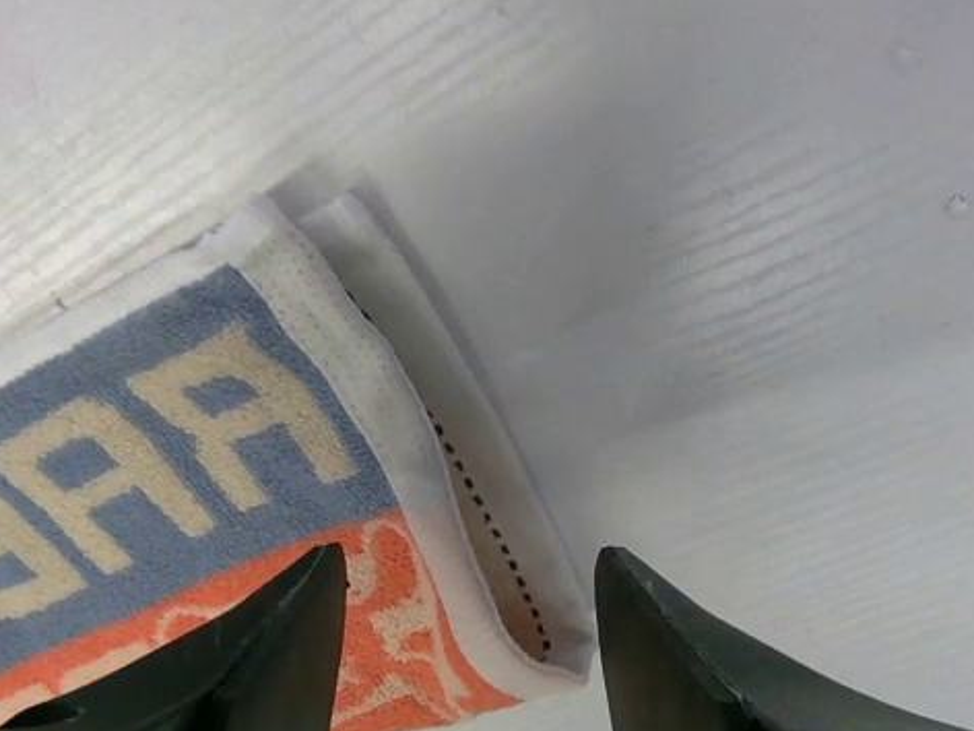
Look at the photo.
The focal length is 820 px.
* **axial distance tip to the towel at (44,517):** 3.1 cm
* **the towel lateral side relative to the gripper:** left
